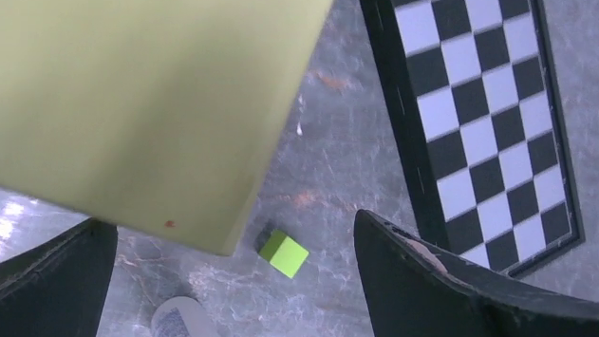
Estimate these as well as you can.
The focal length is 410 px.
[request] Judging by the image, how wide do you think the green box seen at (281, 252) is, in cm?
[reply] Roughly 3.2 cm.
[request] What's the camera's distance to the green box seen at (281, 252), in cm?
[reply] About 31.2 cm from the camera.
